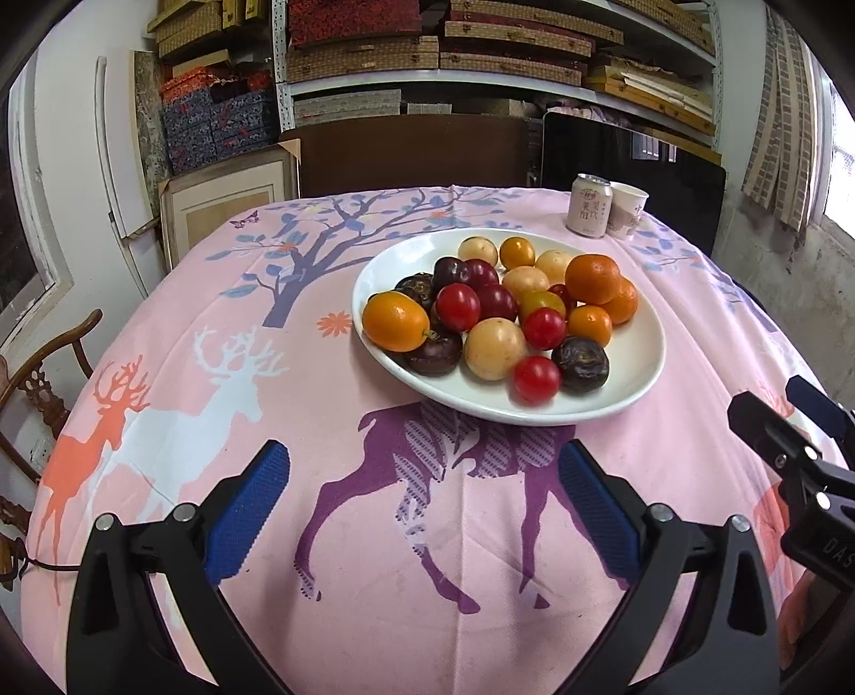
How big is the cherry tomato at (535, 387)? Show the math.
Physical span ≈ 3.0 cm
Opposite edges: (535, 355), (535, 406)
Span in the image = 406 - 355 = 51 px
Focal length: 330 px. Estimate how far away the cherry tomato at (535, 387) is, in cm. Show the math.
Distance = focal length × physical span / span in the image = 330 × 3.0 / 51 = 19.4 cm
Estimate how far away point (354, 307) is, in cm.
22.8
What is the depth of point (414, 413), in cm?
20.7
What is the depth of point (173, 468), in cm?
16.1
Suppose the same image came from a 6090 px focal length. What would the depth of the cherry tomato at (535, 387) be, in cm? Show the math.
Distance = focal length × physical span / span in the image = 6090 × 3.0 / 51 = 358.2 cm
